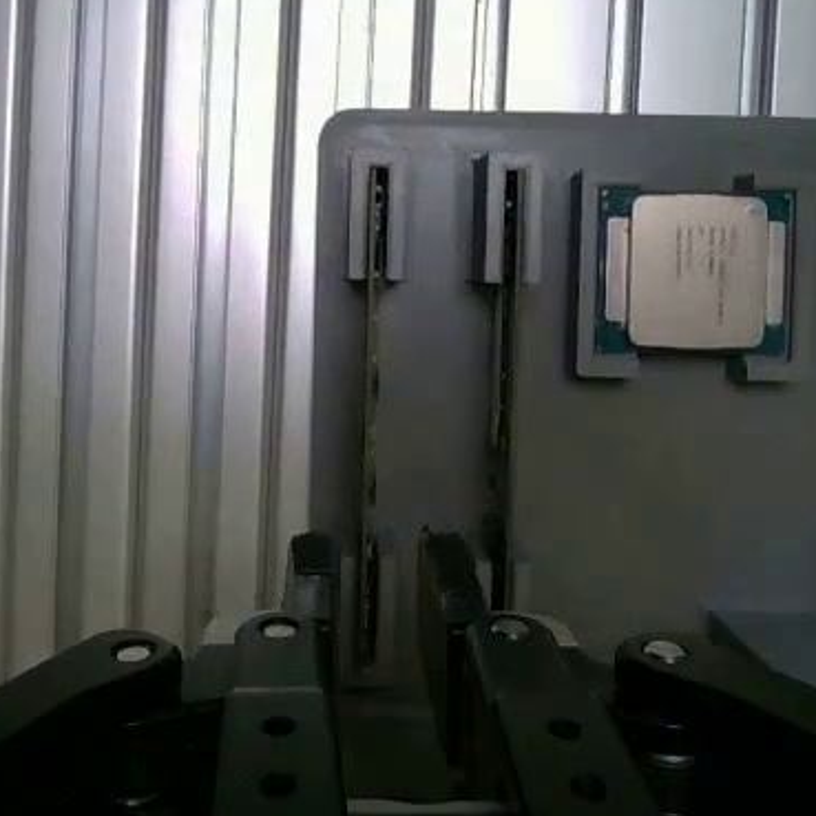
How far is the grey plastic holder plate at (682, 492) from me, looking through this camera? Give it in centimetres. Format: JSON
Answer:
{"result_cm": 25.1}
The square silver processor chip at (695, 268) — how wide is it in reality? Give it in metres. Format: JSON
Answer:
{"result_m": 0.037}
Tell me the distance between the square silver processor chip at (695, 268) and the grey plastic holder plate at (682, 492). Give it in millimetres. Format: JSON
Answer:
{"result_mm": 66}
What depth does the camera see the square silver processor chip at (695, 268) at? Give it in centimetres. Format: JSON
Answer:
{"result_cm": 23.6}
